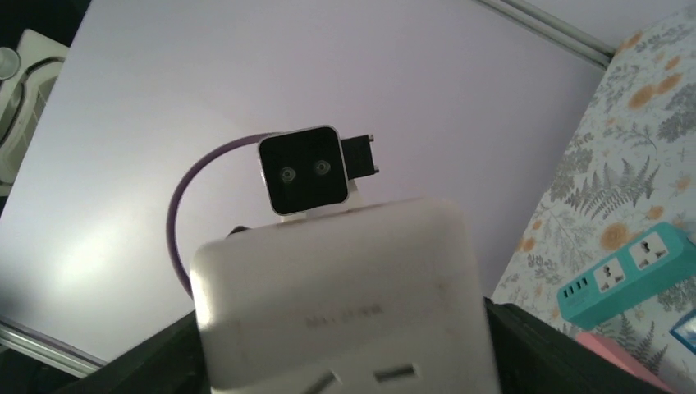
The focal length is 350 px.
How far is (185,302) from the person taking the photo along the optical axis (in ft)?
2.350

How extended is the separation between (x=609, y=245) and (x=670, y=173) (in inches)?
4.34

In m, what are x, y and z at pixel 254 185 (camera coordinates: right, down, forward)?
(-0.191, -0.030, 0.707)

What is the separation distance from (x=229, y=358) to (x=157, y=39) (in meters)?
0.779

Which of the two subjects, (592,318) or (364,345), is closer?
(364,345)

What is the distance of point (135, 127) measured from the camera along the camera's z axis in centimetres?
68.9

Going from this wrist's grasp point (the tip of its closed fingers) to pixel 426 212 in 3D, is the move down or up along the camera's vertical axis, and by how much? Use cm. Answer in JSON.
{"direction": "up", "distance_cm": 3.1}

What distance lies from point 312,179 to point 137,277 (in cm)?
68.6

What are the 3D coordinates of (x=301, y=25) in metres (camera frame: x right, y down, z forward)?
(-0.094, -0.342, 0.685)

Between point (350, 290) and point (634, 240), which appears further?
point (634, 240)

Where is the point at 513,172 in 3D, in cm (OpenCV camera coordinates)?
(33.4, -5.6, 71.6)

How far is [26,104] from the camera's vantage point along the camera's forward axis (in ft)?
5.391

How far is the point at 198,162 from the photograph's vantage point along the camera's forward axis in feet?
2.275

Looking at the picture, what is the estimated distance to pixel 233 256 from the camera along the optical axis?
76mm

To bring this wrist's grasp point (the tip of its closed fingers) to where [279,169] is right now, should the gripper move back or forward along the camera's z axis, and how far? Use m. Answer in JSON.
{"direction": "forward", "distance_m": 0.088}

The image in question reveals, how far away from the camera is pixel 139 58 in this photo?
68.1 cm

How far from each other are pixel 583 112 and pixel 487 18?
274 mm

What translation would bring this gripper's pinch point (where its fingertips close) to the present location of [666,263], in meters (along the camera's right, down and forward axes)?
(0.317, 0.030, 0.257)

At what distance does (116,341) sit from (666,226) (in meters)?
0.926

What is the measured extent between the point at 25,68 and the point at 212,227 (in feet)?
5.517

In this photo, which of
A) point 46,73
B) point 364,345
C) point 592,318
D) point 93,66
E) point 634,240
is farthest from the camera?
point 46,73

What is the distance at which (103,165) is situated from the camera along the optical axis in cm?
69.2

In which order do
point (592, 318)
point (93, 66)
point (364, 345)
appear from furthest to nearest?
1. point (93, 66)
2. point (592, 318)
3. point (364, 345)

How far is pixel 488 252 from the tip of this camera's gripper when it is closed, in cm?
69.5

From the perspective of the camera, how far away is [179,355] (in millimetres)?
75

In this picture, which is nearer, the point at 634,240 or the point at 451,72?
the point at 634,240

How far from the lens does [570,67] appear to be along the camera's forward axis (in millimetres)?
707
